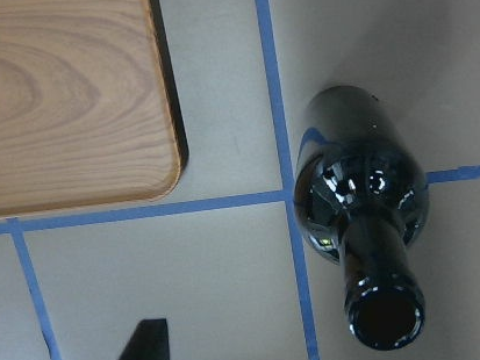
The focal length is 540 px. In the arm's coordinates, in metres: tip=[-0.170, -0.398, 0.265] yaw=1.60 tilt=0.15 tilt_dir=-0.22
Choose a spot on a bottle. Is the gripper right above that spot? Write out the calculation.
Bottle: pixel (360, 187)
Going straight down, the gripper lands at: (322, 194)
Error right in the image: about 0.018 m
Error up in the image: about 0.005 m
Image right, in the arm's axes = (cos(yaw), sin(yaw)) = (cos(1.60), sin(1.60)) = (-0.029, 1.000)
Image up, in the arm's axes = (-sin(yaw), cos(yaw)) = (-1.000, -0.029)
Move = error right * image right + error up * image up = 0.018 * (-0.029, 1.000) + 0.005 * (-1.000, -0.029) = (-0.006, 0.018) m
New position = tip + move = (-0.170, -0.398) + (-0.006, 0.018) = (-0.176, -0.380) m
Length of the move = sqrt((-0.006)^2 + 0.018^2) = 0.019 m
Lined up (within 0.02 m)? 0.019 < 0.02, so yes
